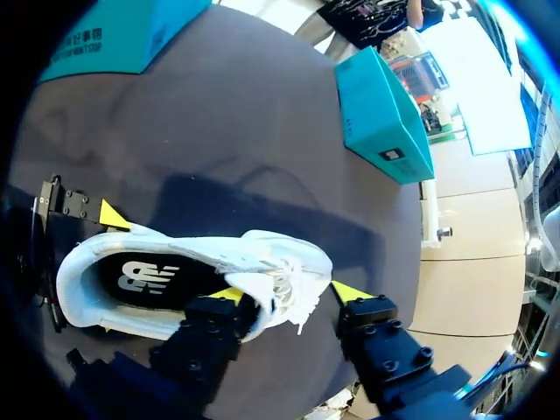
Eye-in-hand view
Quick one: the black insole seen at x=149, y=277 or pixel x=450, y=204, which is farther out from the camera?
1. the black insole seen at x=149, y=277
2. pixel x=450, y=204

2

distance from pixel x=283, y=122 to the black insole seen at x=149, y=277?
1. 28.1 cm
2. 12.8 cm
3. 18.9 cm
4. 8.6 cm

1

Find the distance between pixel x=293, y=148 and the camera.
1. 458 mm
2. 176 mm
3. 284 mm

3

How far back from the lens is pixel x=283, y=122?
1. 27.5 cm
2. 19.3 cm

1

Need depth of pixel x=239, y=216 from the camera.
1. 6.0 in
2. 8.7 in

2

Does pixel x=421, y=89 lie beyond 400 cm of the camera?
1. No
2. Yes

1

